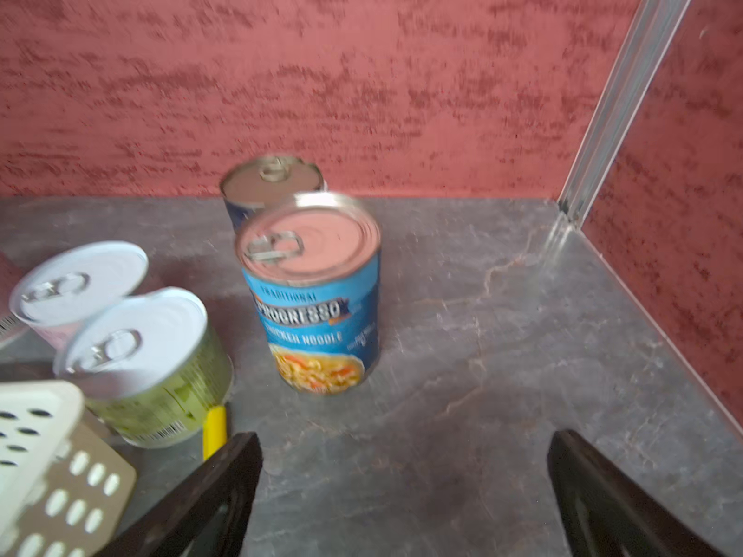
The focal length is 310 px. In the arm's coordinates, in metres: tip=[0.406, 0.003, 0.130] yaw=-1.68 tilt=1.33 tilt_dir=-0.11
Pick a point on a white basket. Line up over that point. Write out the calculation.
White basket: at (47, 482)
Where the gripper would land: (395, 549)
Error right in the image ≈ -0.152 m
Error up in the image ≈ 0.006 m
Image right, in the arm's axes = (cos(yaw), sin(yaw)) = (cos(-1.68), sin(-1.68)) = (-0.109, -0.994)
Image up, in the arm's axes = (-sin(yaw), cos(yaw)) = (0.994, -0.109)
Move = error right · image right + error up · image up = -0.152 · (-0.109, -0.994) + 0.006 · (0.994, -0.109) = (0.023, 0.150) m
Target = tip + move = (0.406, 0.003) + (0.023, 0.150) = (0.429, 0.153) m
Length of the move = √(0.023² + 0.150²) = 0.152 m
Lined up before moving (within 0.02 m)? 0.152 ≥ 0.02, so no
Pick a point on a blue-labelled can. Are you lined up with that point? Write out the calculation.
Blue-labelled can: at (307, 248)
Where the gripper would land: (395, 549)
Error right in the image ≈ -0.056 m
Error up in the image ≈ 0.107 m
Image right, in the arm's axes = (cos(yaw), sin(yaw)) = (cos(-1.68), sin(-1.68)) = (-0.109, -0.994)
Image up, in the arm's axes = (-sin(yaw), cos(yaw)) = (0.994, -0.109)
Move = error right · image right + error up · image up = -0.056 · (-0.109, -0.994) + 0.107 · (0.994, -0.109) = (0.112, 0.044) m
Target = tip + move = (0.406, 0.003) + (0.112, 0.044) = (0.518, 0.047) m
Length of the move = √(0.112² + 0.044²) = 0.120 m
Lined up (within 0.02 m)? 0.120 ≥ 0.02, so no
